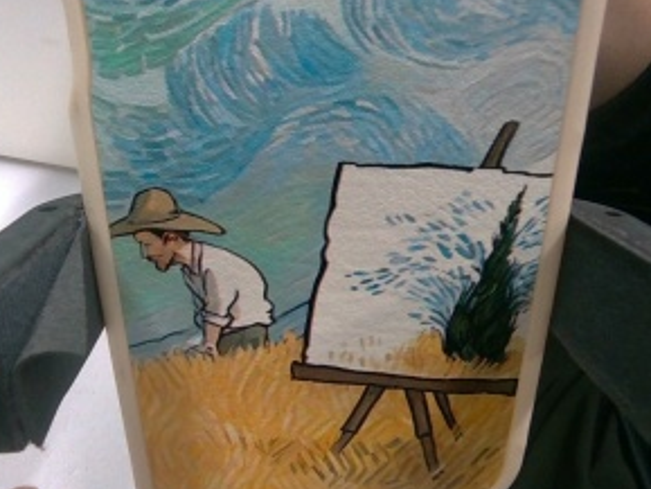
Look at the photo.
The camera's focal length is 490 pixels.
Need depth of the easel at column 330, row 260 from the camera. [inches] Depth: 3.0 inches.
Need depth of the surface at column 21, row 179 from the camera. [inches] Depth: 9.5 inches.
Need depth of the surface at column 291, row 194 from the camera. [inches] Depth: 2.8 inches.
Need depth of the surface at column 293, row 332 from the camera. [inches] Depth: 3.1 inches.
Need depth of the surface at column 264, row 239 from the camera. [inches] Depth: 2.9 inches.
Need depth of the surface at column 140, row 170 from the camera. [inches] Depth: 2.7 inches.
